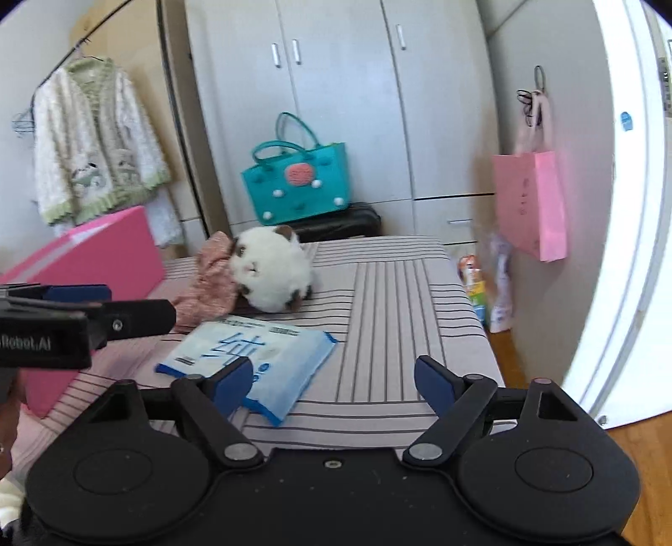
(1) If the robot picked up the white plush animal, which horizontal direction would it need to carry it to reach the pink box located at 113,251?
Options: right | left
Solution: left
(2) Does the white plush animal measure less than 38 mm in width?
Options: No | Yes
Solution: No
